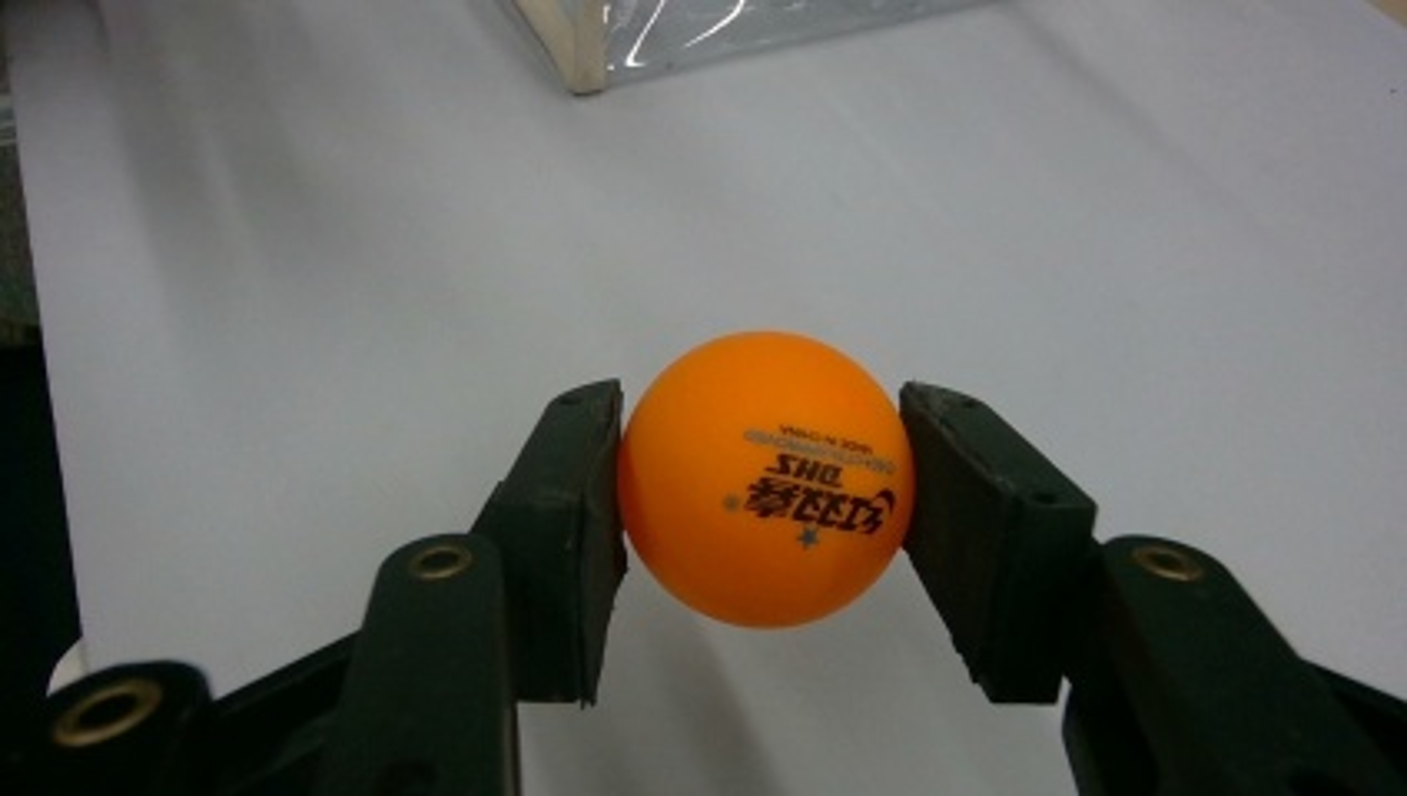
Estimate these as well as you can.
(1) I'm wondering whether the orange ball @ (764, 462) is less wide than 0.6 in. (Y/N)
Solution: N
